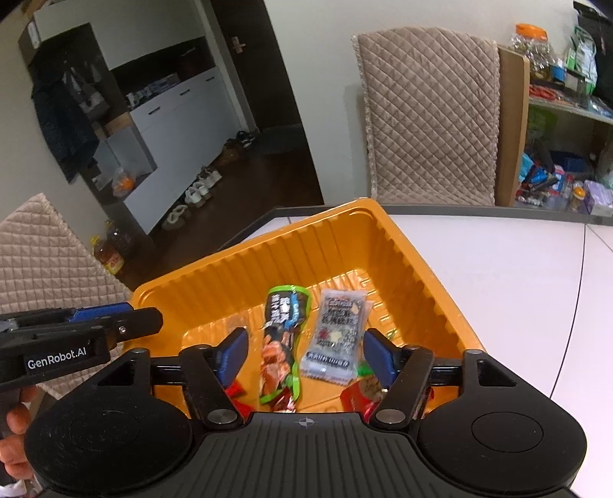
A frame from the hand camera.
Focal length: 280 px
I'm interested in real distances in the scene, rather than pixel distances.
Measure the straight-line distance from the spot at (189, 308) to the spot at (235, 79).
about 2894 mm
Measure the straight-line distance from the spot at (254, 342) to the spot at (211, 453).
about 232 mm
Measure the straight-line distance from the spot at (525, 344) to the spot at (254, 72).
about 2975 mm
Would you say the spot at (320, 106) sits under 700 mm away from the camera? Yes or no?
no
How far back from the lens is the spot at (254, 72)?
about 2326 mm
